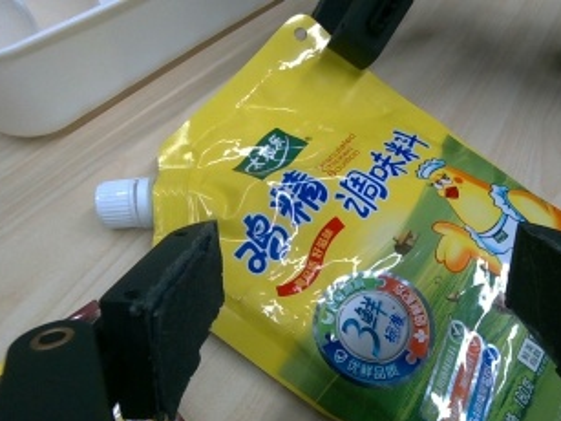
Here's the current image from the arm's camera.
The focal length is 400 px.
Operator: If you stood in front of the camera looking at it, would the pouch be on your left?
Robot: yes
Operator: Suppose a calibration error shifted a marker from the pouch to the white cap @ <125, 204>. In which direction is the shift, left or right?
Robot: left
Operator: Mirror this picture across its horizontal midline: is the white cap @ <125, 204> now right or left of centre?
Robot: left
